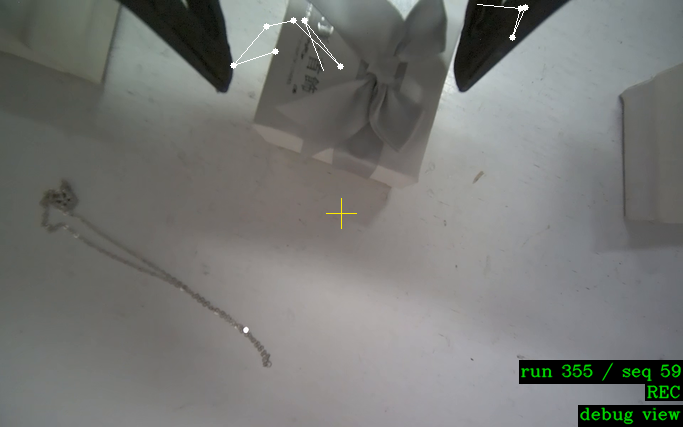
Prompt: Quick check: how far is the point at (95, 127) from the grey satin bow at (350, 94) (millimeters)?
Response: approximately 144 millimeters

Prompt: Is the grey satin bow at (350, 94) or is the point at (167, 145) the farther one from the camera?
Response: the point at (167, 145)

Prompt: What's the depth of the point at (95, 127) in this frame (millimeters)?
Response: approximately 133 millimeters

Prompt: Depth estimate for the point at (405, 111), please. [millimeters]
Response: approximately 98 millimeters

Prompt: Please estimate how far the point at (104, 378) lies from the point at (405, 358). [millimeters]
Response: approximately 172 millimeters

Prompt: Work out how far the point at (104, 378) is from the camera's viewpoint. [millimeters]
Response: approximately 137 millimeters

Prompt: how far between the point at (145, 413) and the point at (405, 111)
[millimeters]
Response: approximately 205 millimeters

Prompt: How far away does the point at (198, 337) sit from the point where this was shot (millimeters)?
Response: approximately 138 millimeters

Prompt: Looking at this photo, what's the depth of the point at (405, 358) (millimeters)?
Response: approximately 140 millimeters

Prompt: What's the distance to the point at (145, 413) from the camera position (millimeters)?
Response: approximately 138 millimeters

